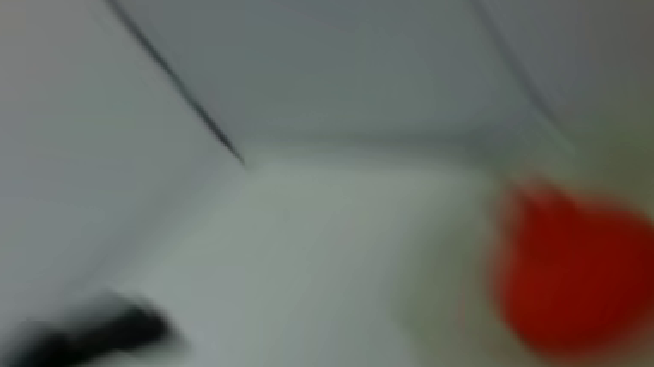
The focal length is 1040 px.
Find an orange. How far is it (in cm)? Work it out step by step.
Pixel: (584, 273)
Endpoints: (567, 358), (606, 200)
Span in pixels = √((606 − 567)² + (358 − 200)²) = 163 px
Actual span ≈ 7.5 cm
Depth = focal length × actual span ÷ span in pixels = 1040 × 7.5 ÷ 163 = 47.9 cm
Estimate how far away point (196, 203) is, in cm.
90.4
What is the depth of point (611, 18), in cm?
54.7
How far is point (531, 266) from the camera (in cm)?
47.1
